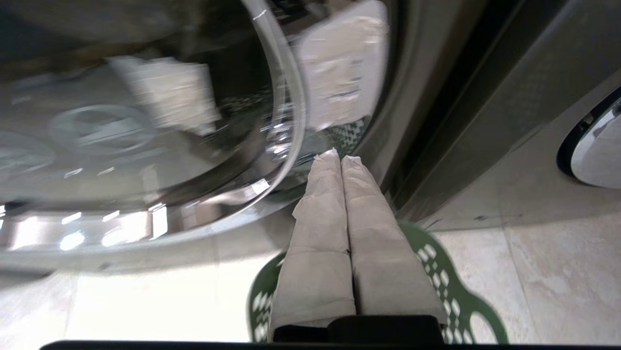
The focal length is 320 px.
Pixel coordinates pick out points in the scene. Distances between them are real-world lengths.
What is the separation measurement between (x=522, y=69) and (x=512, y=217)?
0.510 metres

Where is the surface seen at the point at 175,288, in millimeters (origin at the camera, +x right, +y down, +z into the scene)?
(-314, 256, 721)

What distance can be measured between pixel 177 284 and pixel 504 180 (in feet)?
2.268

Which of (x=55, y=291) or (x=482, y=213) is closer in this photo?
(x=482, y=213)

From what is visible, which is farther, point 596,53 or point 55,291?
point 55,291

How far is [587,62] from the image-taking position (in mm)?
223

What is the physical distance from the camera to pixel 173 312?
0.701 m

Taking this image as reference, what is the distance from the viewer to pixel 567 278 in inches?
27.48

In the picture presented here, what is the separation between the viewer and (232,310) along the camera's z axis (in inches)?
27.56

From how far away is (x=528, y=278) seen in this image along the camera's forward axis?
70.1 centimetres

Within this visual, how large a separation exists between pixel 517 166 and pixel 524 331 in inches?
18.89

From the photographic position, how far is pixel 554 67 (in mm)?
227

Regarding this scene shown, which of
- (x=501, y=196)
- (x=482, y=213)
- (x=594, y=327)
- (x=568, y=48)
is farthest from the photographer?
(x=594, y=327)

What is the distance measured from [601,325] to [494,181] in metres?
0.527

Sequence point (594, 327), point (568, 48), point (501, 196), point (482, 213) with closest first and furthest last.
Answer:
point (568, 48)
point (501, 196)
point (482, 213)
point (594, 327)

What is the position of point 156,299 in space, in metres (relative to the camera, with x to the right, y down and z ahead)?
(-0.354, 0.277, 0.713)

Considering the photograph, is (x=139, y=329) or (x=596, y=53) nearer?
(x=596, y=53)

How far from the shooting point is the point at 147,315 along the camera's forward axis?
0.700 metres

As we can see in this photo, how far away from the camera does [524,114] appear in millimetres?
283

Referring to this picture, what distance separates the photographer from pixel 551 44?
0.681 ft

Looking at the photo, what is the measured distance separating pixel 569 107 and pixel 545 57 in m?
0.090

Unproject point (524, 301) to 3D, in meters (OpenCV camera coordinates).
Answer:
(0.469, 0.272, 0.684)
